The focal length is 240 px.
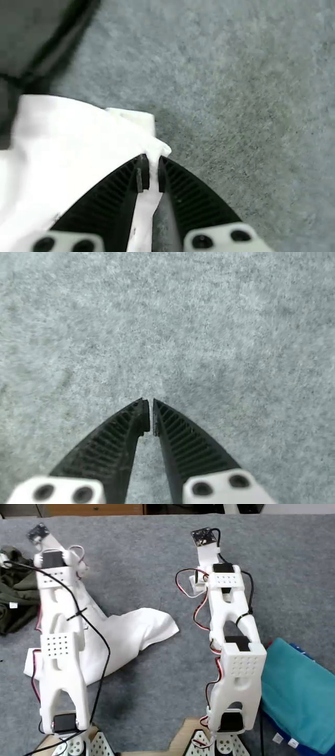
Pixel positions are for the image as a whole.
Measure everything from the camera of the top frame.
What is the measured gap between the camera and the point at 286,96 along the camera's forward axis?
7.28 inches

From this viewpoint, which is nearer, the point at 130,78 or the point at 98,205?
the point at 98,205

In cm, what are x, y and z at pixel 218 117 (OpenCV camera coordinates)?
(3.6, -0.6, 17.3)

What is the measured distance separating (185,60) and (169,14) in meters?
0.032

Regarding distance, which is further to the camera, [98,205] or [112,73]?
[112,73]

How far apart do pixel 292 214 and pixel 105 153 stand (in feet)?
0.503

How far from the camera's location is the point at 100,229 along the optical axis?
7.9 cm

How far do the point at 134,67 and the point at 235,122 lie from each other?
0.082 metres

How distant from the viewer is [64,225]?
79mm

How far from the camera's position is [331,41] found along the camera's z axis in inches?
7.63

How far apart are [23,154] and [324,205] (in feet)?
0.735

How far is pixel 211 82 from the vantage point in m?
0.173

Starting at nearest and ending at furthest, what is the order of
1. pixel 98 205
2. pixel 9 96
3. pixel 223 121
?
pixel 98 205 < pixel 9 96 < pixel 223 121

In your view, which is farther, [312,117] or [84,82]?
[312,117]

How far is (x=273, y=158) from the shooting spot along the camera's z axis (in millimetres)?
183

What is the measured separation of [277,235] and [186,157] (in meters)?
0.100

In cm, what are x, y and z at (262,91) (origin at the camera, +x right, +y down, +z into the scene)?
(7.1, -2.6, 18.1)

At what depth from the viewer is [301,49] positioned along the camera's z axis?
18.7cm

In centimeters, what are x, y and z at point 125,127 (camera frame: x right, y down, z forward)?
(-2.5, 0.1, 14.3)

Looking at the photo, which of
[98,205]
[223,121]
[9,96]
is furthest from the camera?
[223,121]

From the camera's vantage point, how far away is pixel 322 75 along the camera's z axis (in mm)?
192

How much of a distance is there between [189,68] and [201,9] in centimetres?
4.1

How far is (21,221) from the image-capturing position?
13.8 cm
